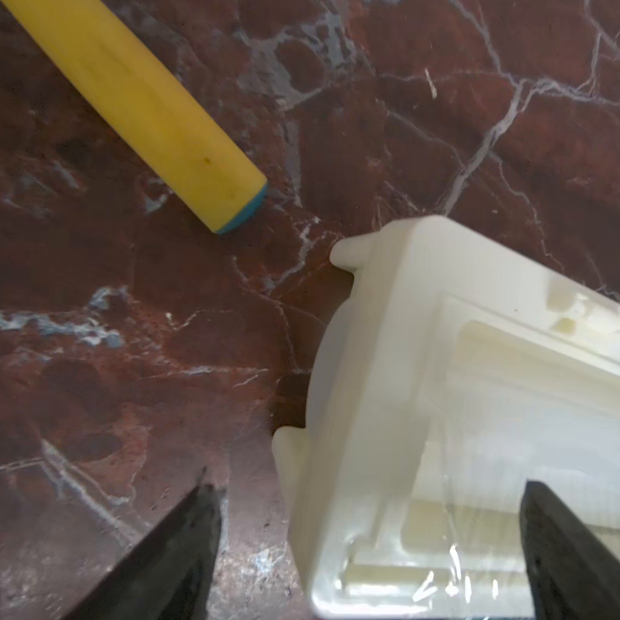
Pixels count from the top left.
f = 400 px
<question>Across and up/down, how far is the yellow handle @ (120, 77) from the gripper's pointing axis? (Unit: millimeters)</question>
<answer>Left: 70mm, up: 85mm.</answer>
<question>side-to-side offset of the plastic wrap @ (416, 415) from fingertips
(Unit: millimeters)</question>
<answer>Right: 11mm.</answer>
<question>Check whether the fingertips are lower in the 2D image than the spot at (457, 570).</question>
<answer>No.</answer>
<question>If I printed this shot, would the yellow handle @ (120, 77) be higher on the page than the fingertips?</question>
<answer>Yes.</answer>
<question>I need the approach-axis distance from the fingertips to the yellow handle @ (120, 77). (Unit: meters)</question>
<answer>0.061m.</answer>
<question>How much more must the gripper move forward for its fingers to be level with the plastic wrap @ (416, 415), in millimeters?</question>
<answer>9mm.</answer>
